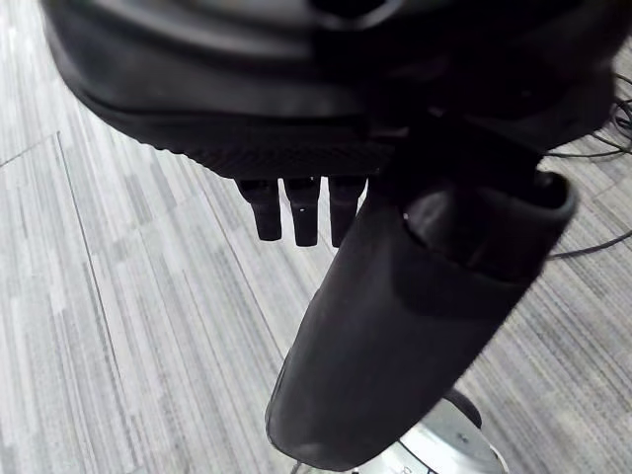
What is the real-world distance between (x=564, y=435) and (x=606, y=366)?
12.9cm

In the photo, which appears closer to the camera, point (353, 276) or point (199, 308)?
point (353, 276)

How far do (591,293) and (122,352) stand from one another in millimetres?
883

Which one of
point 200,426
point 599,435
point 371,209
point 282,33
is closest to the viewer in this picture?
point 282,33

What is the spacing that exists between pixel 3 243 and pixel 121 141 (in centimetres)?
40.8

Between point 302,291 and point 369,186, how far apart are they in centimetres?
53.1

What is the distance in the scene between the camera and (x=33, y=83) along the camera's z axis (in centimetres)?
98.7

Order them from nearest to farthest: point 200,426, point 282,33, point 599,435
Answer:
point 282,33 < point 599,435 < point 200,426

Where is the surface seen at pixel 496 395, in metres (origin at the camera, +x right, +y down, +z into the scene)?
(0.266, 0.233, 0.484)

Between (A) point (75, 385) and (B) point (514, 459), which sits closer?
(B) point (514, 459)

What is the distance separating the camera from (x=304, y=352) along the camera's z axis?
3.58 inches

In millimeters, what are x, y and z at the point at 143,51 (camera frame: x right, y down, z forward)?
(-27, -29, 43)

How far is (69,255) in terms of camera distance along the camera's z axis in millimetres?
723

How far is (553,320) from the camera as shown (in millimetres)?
503

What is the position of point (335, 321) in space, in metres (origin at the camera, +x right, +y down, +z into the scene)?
(0.001, 0.018, 0.076)

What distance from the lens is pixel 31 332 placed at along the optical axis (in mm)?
672

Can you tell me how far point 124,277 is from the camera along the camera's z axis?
0.672 metres

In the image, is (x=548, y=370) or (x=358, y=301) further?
(x=548, y=370)

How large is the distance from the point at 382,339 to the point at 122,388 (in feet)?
2.352

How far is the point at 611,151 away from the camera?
57.1 centimetres

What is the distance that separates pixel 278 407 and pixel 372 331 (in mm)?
61

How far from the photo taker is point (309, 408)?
0.092m

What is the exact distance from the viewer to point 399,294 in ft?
0.200
